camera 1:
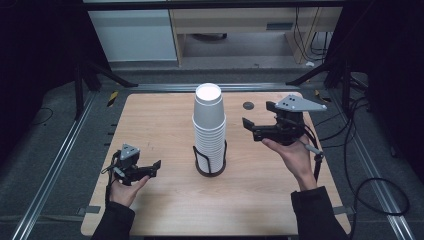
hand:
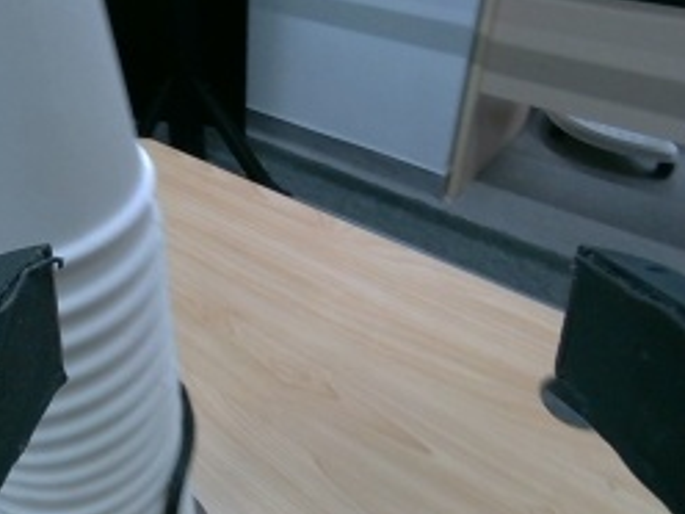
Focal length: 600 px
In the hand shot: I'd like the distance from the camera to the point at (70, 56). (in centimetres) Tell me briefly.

Estimated at 13.2 cm.

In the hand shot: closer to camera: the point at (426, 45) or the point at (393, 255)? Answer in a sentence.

It's the point at (393, 255).

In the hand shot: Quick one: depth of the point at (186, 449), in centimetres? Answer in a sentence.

I'd estimate 24.5 cm.

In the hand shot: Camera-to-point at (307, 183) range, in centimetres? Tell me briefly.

Around 176.2 cm.

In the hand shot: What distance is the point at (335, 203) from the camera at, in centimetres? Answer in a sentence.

The depth is 169.4 cm.

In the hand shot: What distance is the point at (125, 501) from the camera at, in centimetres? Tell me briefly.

Maybe 21.4 cm.

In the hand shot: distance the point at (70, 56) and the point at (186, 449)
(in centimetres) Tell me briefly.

Just about 17.0 cm.

